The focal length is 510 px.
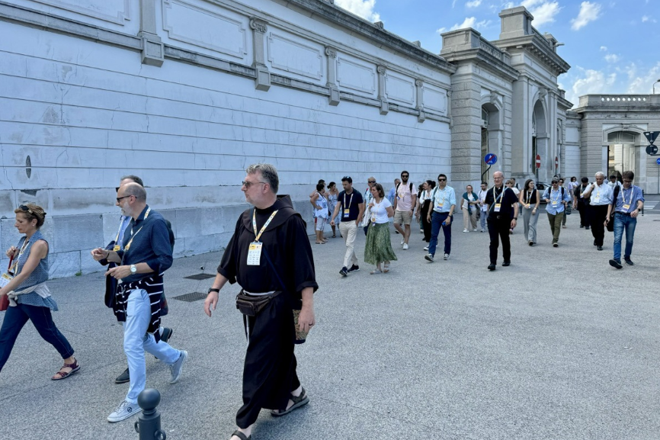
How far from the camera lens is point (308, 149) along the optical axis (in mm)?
15163

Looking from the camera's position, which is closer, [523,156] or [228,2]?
[228,2]

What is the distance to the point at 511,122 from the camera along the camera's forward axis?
27.9 metres

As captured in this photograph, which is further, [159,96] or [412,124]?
[412,124]

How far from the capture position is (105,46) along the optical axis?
9903 mm

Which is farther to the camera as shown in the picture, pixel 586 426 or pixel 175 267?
pixel 175 267

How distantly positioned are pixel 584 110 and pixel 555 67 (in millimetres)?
11962

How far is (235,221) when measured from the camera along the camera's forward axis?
1252 cm

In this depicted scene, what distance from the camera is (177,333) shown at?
5658 millimetres

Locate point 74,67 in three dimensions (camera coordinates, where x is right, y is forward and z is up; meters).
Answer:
(-4.65, 9.36, 2.77)

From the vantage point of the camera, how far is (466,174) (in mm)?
23320

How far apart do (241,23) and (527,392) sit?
11.6 m

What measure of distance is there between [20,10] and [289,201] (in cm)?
778

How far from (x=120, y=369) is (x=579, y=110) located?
46.1 meters

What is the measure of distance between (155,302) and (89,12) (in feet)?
25.8

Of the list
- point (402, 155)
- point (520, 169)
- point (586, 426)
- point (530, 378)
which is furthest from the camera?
point (520, 169)

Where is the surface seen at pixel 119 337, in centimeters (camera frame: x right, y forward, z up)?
(-228, 552, -127)

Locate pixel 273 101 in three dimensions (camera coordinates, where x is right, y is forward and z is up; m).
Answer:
(-1.52, 13.78, 3.18)

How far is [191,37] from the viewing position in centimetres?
1160

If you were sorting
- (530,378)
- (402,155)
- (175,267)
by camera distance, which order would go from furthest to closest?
(402,155), (175,267), (530,378)

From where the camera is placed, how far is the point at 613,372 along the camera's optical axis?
4.29 m

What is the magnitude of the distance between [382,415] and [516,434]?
88 cm

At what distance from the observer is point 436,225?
10.5 meters
